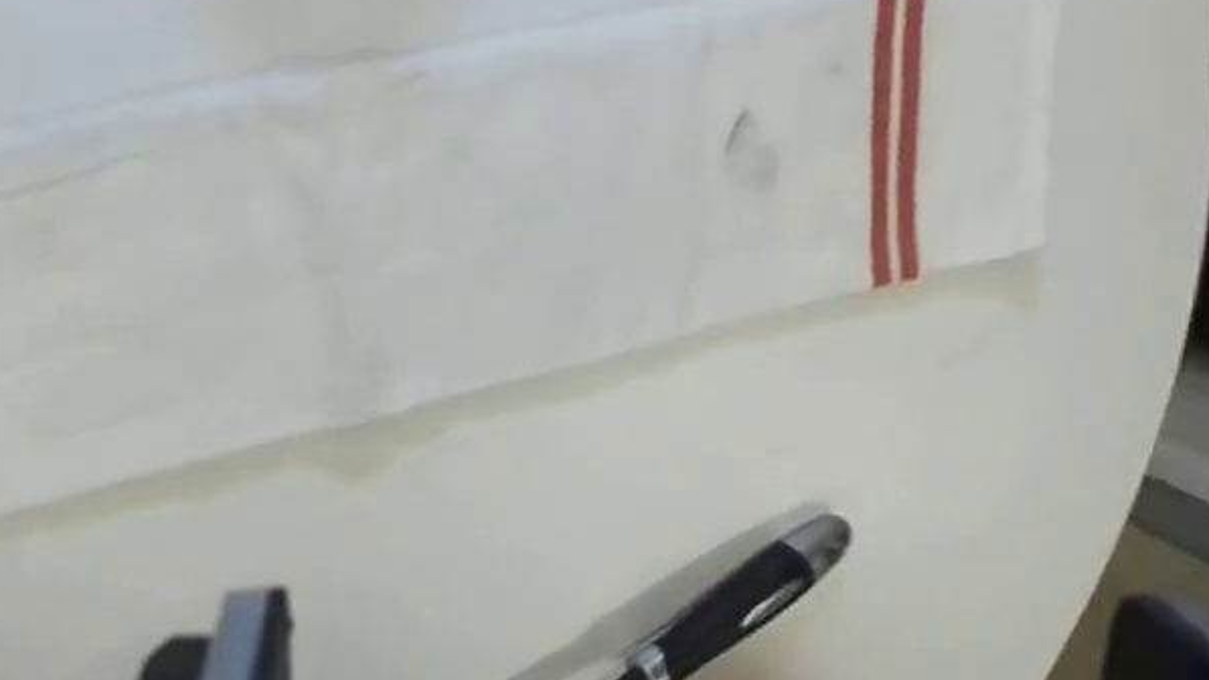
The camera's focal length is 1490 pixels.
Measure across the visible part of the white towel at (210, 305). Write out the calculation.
Actual size ≈ 13.7 cm
Endpoints: (170, 96), (238, 447)
Size in pixels = √((238 - 170)² + (447 - 96)²) = 358 px
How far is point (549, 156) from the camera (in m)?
0.593
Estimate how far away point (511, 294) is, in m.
0.607
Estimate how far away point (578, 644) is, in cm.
69.0
